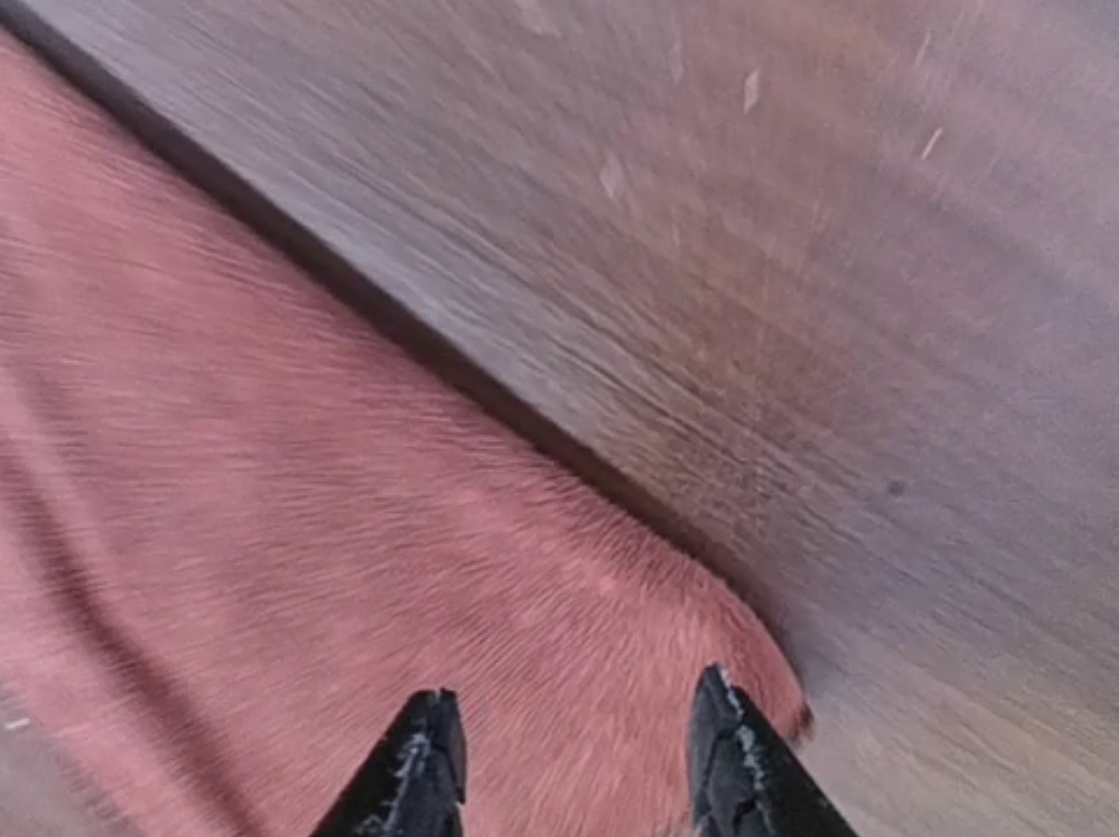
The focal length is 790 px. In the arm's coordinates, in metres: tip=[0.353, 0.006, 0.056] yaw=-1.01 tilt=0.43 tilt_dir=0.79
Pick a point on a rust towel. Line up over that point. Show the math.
Rust towel: at (210, 524)
Spot straight below the gripper: (602, 605)
Gap right in the image ≈ -0.079 m
Gap up in the image ≈ 0.011 m
Image right, in the arm's axes = (cos(yaw), sin(yaw)) = (cos(-1.01), sin(-1.01)) = (0.532, -0.847)
Image up, in the arm's axes = (-sin(yaw), cos(yaw)) = (0.847, 0.532)
Move = gap right × image right + gap up × image up = -0.079 × (0.532, -0.847) + 0.011 × (0.847, 0.532) = (-0.033, 0.073) m
Target = tip + move = (0.353, 0.006) + (-0.033, 0.073) = (0.320, 0.079) m
Distance to move = √((-0.033)² + 0.073²) = 0.080 m
Lined up to begin with (within 0.02 m)? 0.080 ≥ 0.02, so no
